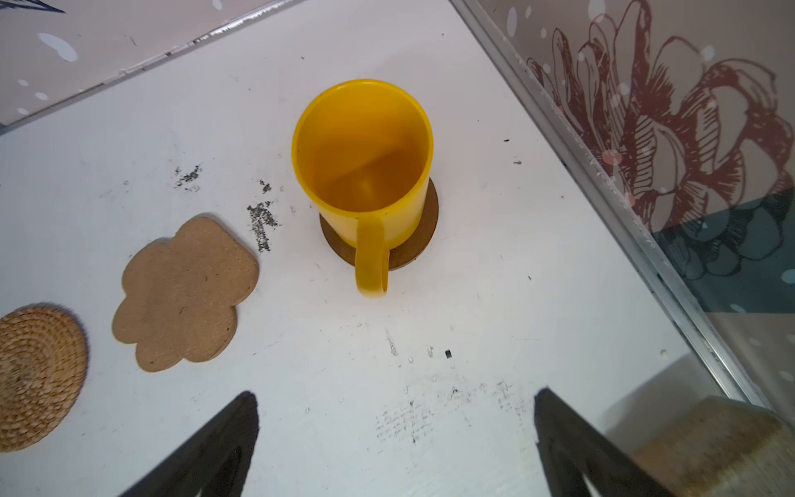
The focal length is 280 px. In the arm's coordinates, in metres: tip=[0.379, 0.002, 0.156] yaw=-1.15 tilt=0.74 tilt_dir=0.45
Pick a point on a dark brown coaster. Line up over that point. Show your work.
Dark brown coaster: at (410, 249)
Where the gripper would land: (401, 360)
Gap right in the picture ≈ 0.007 m
Gap up in the picture ≈ 0.087 m
Picture right, in the arm's axes = (cos(yaw), sin(yaw)) = (cos(-1.15), sin(-1.15)) = (0.408, -0.913)
Picture up, in the arm's axes = (-sin(yaw), cos(yaw)) = (0.913, 0.408)
Move = gap right × picture right + gap up × picture up = 0.007 × (0.408, -0.913) + 0.087 × (0.913, 0.408) = (0.082, 0.029) m
New position = tip + move = (0.379, 0.002) + (0.082, 0.029) = (0.461, 0.031) m
Length of the move = √(0.082² + 0.029²) = 0.087 m
Lined up before moving (within 0.02 m)? 0.087 ≥ 0.02, so no
